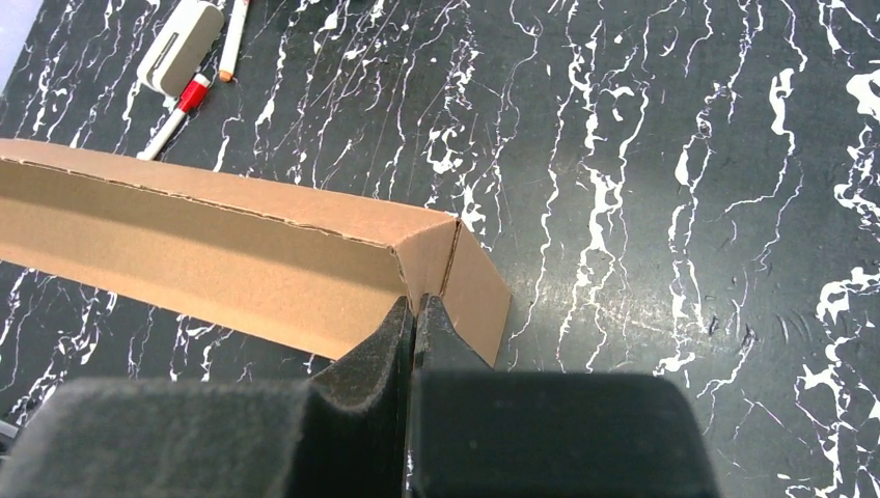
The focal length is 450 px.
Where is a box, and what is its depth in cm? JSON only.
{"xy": [282, 259], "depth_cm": 17.8}
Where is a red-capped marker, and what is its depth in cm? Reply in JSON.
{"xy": [196, 88], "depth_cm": 44.8}
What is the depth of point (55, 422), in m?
0.031
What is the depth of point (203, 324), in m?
0.397
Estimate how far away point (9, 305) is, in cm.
46.1
